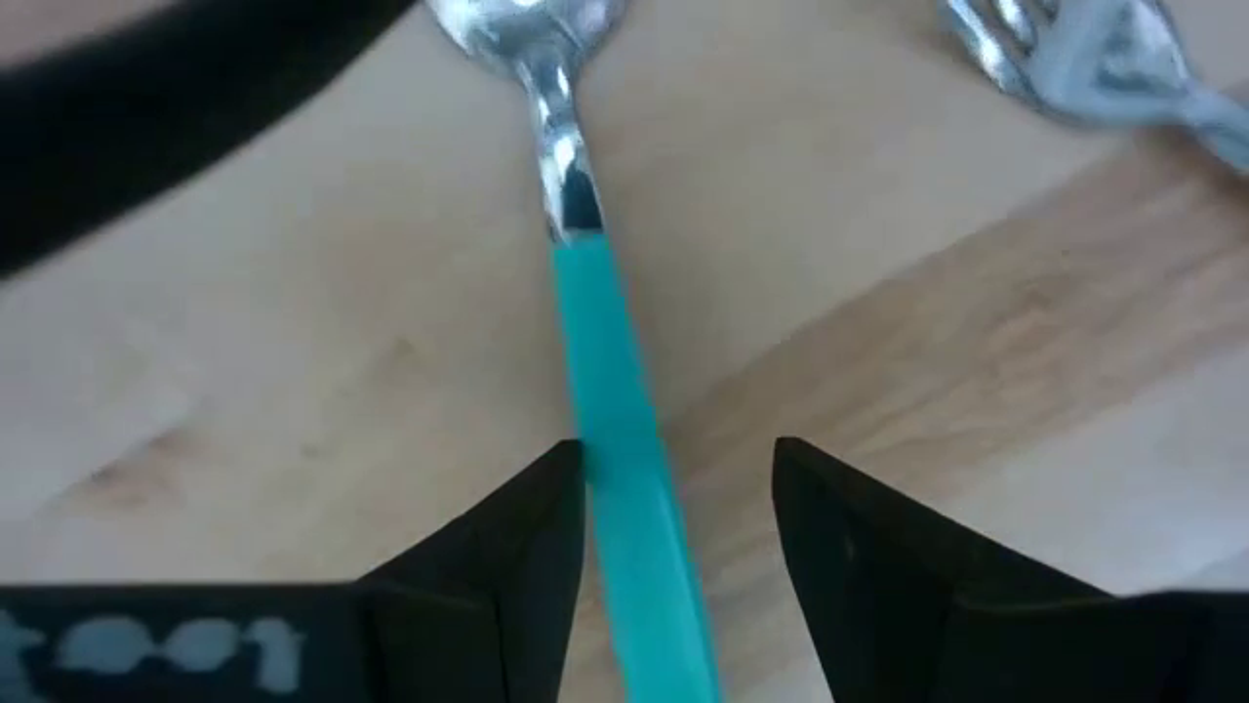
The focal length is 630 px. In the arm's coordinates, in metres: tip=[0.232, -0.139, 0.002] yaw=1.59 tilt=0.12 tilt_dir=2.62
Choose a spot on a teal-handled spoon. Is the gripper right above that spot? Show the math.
Teal-handled spoon: pixel (609, 391)
Spot straight below the gripper: (673, 431)
Offset right in the picture ≈ -0.014 m
Offset up in the picture ≈ 0.012 m
Picture right, in the arm's axes = (cos(yaw), sin(yaw)) = (cos(1.59), sin(1.59)) = (-0.019, 1.000)
Picture up, in the arm's axes = (-sin(yaw), cos(yaw)) = (-1.000, -0.019)
Move = offset right × picture right + offset up × picture up = -0.014 × (-0.019, 1.000) + 0.012 × (-1.000, -0.019) = (-0.012, -0.014) m
Target = tip + move = (0.232, -0.139) + (-0.012, -0.014) = (0.220, -0.153) m
Distance to move = √((-0.012)² + (-0.014)²) = 0.018 m
Lined up (within 0.02 m)? 0.018 < 0.02, so yes
